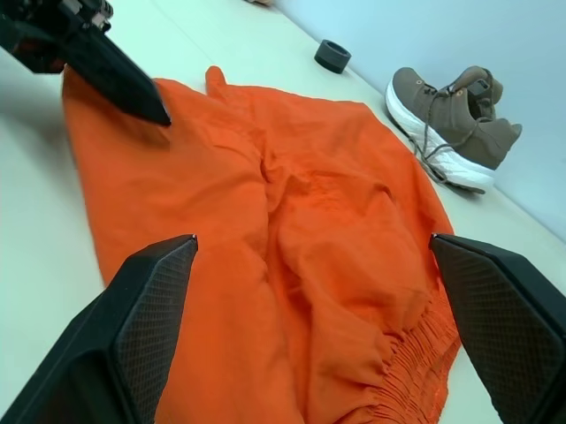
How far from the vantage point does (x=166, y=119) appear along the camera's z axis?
246 mm

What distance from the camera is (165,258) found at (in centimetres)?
8.0

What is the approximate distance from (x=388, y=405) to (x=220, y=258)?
5.07 inches

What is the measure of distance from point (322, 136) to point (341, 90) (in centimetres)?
27.2

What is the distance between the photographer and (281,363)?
17.6 cm

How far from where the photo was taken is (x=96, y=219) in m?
0.202

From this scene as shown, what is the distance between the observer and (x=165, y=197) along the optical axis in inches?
8.86

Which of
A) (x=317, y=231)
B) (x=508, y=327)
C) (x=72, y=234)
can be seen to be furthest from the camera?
(x=317, y=231)

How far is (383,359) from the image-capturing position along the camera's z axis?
215 millimetres

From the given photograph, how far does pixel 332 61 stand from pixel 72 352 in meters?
0.672

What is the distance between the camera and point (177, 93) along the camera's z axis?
30.8 cm

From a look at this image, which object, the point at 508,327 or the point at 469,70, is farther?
the point at 469,70

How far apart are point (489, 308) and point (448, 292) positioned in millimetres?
20

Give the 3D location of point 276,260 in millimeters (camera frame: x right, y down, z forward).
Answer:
(-1, 32, 240)

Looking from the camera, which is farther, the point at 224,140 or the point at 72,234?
the point at 224,140

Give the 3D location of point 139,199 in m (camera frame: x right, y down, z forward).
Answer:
(-0.087, -0.009, 0.218)

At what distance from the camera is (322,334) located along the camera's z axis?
0.201 m

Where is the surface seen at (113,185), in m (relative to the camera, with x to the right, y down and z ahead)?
(-0.102, -0.017, 0.216)

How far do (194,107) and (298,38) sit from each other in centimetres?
49.7

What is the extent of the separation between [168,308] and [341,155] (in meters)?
0.313

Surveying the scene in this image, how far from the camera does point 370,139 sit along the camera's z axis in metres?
0.424

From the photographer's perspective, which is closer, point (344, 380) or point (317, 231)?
point (344, 380)

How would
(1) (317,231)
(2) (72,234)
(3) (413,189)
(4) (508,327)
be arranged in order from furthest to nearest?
(3) (413,189)
(1) (317,231)
(2) (72,234)
(4) (508,327)
